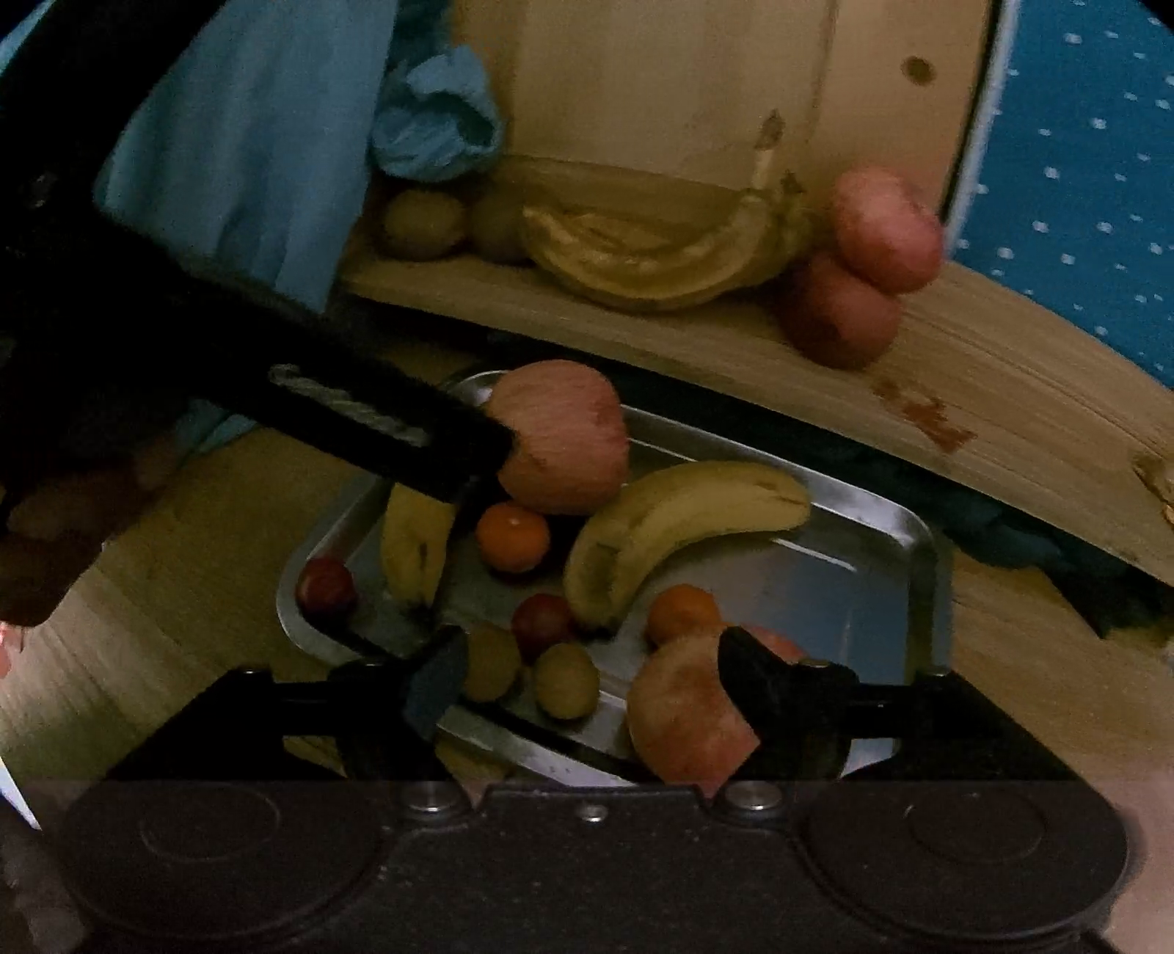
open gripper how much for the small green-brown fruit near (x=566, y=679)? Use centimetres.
2.6 cm.
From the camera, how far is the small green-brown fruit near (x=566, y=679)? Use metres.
0.196 m.
